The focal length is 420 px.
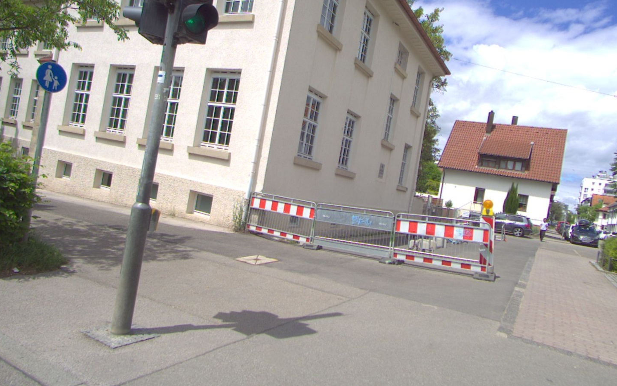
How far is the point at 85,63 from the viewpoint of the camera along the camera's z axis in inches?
644

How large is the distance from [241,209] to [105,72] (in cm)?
816

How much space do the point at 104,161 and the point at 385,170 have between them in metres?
11.9

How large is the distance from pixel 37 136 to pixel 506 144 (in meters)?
36.9

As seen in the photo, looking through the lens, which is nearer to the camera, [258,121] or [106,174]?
[258,121]

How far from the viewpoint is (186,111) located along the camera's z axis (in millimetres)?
13550

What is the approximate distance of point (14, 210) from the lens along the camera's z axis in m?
5.15

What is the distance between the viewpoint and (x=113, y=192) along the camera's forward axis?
1498cm

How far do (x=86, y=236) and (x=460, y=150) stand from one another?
38.0 meters

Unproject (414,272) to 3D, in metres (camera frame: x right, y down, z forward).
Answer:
(2.23, 1.61, 8.94)

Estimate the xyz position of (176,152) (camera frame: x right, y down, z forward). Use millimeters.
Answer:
(-4247, -1259, 13661)

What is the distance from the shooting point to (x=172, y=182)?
1358 centimetres

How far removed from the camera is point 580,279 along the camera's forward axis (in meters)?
11.7

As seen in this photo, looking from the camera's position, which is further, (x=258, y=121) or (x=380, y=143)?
(x=380, y=143)

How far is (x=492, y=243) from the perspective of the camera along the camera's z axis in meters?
9.06

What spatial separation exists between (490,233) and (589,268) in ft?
30.5

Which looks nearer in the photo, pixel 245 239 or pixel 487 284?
pixel 487 284

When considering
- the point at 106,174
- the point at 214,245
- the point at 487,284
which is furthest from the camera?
the point at 106,174

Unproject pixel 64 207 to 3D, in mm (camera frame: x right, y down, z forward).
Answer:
(-6916, 371, 12114)

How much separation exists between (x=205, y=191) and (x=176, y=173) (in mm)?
1445

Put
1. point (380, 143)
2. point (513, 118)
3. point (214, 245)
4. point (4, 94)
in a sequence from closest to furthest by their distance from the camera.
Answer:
point (214, 245) → point (380, 143) → point (4, 94) → point (513, 118)

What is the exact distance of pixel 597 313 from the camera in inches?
288

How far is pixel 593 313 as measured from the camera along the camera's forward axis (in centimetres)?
724
